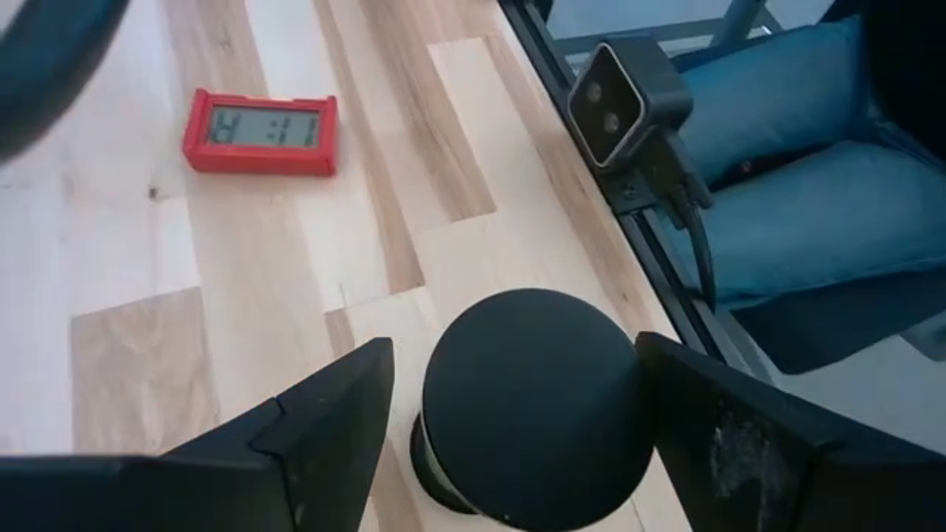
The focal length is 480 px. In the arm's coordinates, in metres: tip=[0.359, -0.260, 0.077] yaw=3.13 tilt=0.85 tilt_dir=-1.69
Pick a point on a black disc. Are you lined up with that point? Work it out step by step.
Black disc: at (535, 387)
Going straight down, the gripper lands at: (520, 353)
Offset right in the image ≈ 0.000 m
Offset up in the image ≈ -0.011 m
Image right, in the arm's axes = (cos(yaw), sin(yaw)) = (cos(3.13), sin(3.13)) = (-1.000, 0.012)
Image up, in the arm's axes = (-sin(yaw), cos(yaw)) = (-0.012, -1.000)
Move = offset right × image right + offset up × image up = 0.000 × (-1.000, 0.012) + (-0.011) × (-0.012, -1.000) = (0.000, 0.011) m
Goal = tip + move = (0.359, -0.260) + (0.000, 0.011) = (0.359, -0.249) m
Distance to move = √(0.000² + 0.011²) = 0.011 m
Lined up (within 0.02 m)? 0.011 < 0.02, so yes
